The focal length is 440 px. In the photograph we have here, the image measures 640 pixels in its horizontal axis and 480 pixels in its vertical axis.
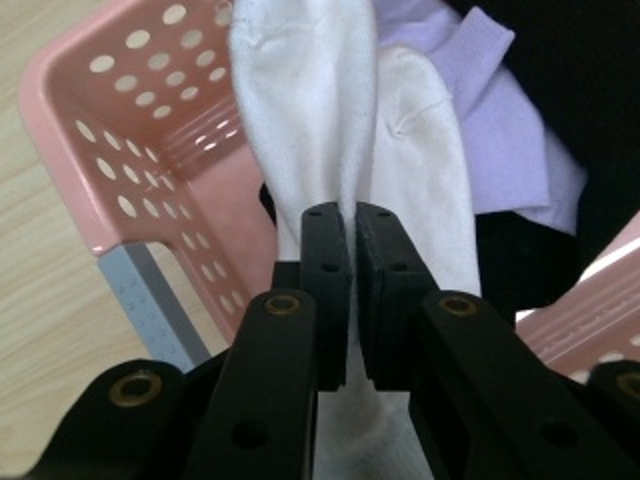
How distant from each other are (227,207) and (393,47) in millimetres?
104

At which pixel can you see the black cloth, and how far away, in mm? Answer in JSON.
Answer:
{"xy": [613, 91], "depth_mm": 188}

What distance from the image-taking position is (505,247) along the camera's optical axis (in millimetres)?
196

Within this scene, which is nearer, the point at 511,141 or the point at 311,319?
the point at 311,319

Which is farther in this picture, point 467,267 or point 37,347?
point 37,347

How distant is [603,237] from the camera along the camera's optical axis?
0.18 m

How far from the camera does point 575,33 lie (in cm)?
19.0

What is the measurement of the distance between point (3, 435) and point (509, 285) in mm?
263

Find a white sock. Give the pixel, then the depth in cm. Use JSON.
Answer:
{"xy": [313, 121], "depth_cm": 13.7}

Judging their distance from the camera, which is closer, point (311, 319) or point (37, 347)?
point (311, 319)

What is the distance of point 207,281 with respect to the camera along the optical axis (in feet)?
0.56

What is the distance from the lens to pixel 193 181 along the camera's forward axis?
21.4cm

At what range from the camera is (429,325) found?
0.07 meters

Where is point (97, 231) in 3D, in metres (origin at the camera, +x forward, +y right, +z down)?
(0.133, -0.069, -0.003)

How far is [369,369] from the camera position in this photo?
0.09m

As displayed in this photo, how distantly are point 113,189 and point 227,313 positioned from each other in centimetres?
6.3

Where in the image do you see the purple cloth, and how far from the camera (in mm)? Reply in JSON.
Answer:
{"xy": [511, 151], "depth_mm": 190}

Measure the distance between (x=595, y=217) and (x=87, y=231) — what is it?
0.19 m

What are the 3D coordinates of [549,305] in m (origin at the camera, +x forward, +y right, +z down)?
(0.193, 0.102, 0.029)

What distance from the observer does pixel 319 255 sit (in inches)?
3.56
